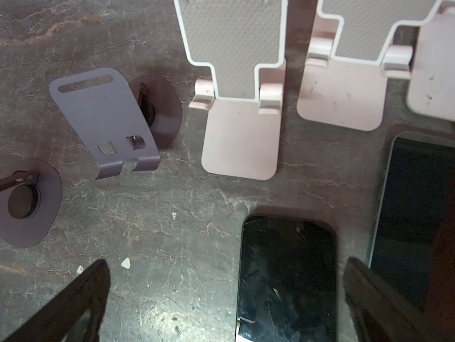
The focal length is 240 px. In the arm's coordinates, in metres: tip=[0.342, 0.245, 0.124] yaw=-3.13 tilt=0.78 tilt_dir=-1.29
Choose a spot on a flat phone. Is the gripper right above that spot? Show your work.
Flat phone: pixel (288, 281)
Going straight down, the gripper lands at: (253, 241)
Error right in the image: about 0.025 m
Error up in the image: about -0.026 m
Image right, in the arm's axes = (cos(yaw), sin(yaw)) = (cos(-3.13), sin(-3.13)) = (-1.000, -0.012)
Image up, in the arm's axes = (-sin(yaw), cos(yaw)) = (0.012, -1.000)
Move = error right * image right + error up * image up = 0.025 * (-1.000, -0.012) + (-0.026) * (0.012, -1.000) = (-0.025, 0.026) m
Target = tip + move = (0.342, 0.245) + (-0.025, 0.026) = (0.317, 0.271) m
Length of the move = sqrt((-0.025)^2 + 0.026^2) = 0.036 m
Lined up (within 0.02 m)? 0.036 >= 0.02, so no
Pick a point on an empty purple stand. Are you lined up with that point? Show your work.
Empty purple stand: pixel (106, 122)
Going straight down, the gripper lands at: (253, 241)
Error right in the image: about -0.103 m
Error up in the image: about 0.084 m
Image right, in the arm's axes = (cos(yaw), sin(yaw)) = (cos(-3.13), sin(-3.13)) = (-1.000, -0.012)
Image up, in the arm's axes = (-sin(yaw), cos(yaw)) = (0.012, -1.000)
Move = error right * image right + error up * image up = -0.103 * (-1.000, -0.012) + 0.084 * (0.012, -1.000) = (0.104, -0.083) m
Target = tip + move = (0.342, 0.245) + (0.104, -0.083) = (0.446, 0.162) m
Length of the move = sqrt(0.104^2 + (-0.083)^2) = 0.133 m
Lined up (within 0.02 m)? 0.133 >= 0.02, so no
